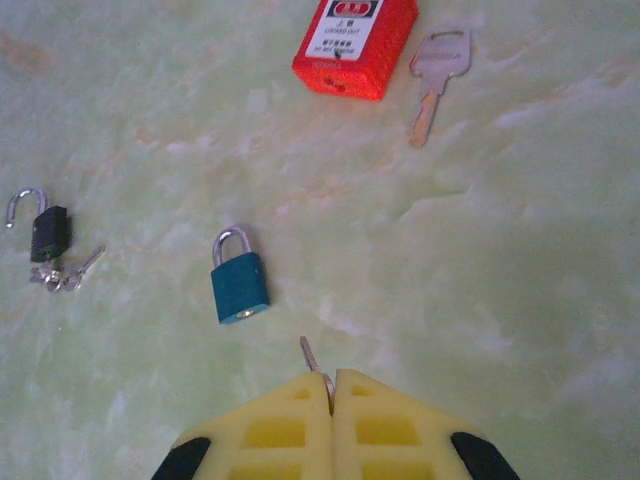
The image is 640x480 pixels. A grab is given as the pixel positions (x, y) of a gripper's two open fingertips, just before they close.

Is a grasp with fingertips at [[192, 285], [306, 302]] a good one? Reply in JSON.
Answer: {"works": true}

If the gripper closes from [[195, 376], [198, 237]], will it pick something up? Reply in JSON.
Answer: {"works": false, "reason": "misses"}

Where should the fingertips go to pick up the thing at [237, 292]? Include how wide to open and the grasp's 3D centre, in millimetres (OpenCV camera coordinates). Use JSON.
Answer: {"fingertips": [[207, 304], [289, 271]], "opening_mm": 46, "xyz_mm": [-34, 21, 174]}

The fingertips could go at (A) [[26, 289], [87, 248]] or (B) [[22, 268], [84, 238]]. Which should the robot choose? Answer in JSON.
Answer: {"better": "B", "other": "slips"}

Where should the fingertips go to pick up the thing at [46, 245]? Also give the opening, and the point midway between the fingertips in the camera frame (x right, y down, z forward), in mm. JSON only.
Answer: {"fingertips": [[27, 262], [79, 236]], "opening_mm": 57, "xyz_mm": [-179, 6, 255]}

